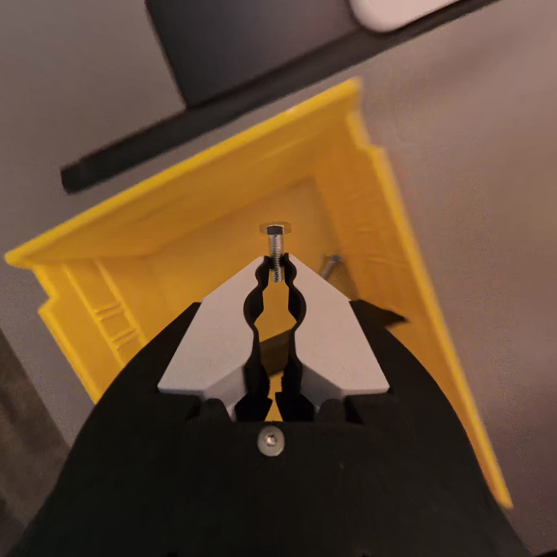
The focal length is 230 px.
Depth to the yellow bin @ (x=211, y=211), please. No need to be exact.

Around 20 cm.

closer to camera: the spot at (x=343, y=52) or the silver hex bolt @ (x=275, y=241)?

The silver hex bolt @ (x=275, y=241).

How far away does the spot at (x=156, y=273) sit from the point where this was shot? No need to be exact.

Around 23 cm.

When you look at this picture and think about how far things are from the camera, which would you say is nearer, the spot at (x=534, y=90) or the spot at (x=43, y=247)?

The spot at (x=43, y=247).

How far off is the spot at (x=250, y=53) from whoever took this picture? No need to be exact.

Around 21 cm.

